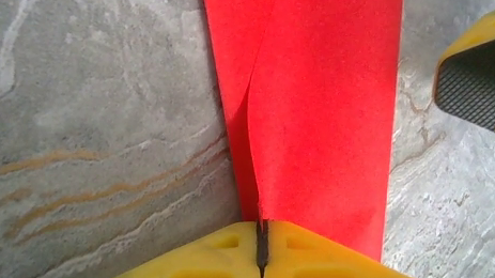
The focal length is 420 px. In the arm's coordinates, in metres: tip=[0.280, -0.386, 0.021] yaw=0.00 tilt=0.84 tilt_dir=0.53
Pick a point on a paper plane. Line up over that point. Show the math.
Paper plane: at (325, 68)
Where the gripper would land: (246, 240)
Offset right in the picture ~ 0.024 m
Offset up in the picture ~ 0.039 m
Picture right, in the arm's axes = (cos(yaw), sin(yaw)) = (cos(0.00), sin(0.00)) = (1.000, 0.000)
Picture up, in the arm's axes = (-sin(yaw), cos(yaw)) = (0.000, 1.000)
Move = offset right * picture right + offset up * picture up = 0.024 * (1.000, 0.000) + 0.039 * (0.000, 1.000) = (0.024, 0.039) m
Target = tip + move = (0.280, -0.386) + (0.024, 0.039) = (0.304, -0.347) m
Length of the move = sqrt(0.024**2 + 0.039**2) = 0.046 m
Lined up before moving (within 0.02 m)? 0.046 >= 0.02, so no
